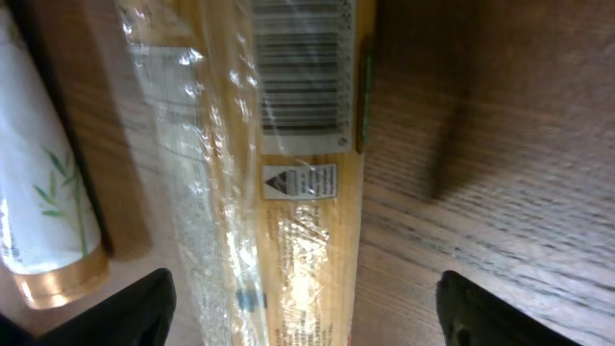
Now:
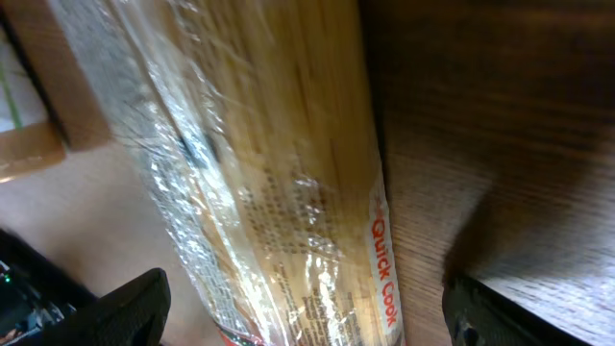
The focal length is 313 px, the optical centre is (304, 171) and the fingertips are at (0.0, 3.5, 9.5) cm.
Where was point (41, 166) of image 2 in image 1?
[95, 285]
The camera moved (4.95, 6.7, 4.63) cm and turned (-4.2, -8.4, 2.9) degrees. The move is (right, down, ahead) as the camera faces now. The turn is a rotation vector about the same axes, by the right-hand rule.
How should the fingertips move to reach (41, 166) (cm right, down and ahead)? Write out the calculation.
In image 1: (95, 285)
Lens distortion: small
Without the rotation = (95, 285) rotated by (4.2, 8.4, -2.9) degrees = (164, 260)
Disparity in x = 164 - 41 = 123 px
Pixels from centre = 164 - 304 = -140 px
Depth = (focal length * move right - pixels from centre * move ahead) / disparity = (313 * 4.95 - (-140) * 4.63) / 123 = (1549.35 - (-648.2)) / 123 = 2197.55 / 123 = 17.9 cm
Right of the camera: about -15.3 cm
Down from the camera: about -0.3 cm
Offset = (right, down, depth) - fingertips = (-15.3, -0.3, 17.9) - (0.0, 3.5, 9.5) = (-15.3, -3.8, 8.4) cm
Between the fingers? no
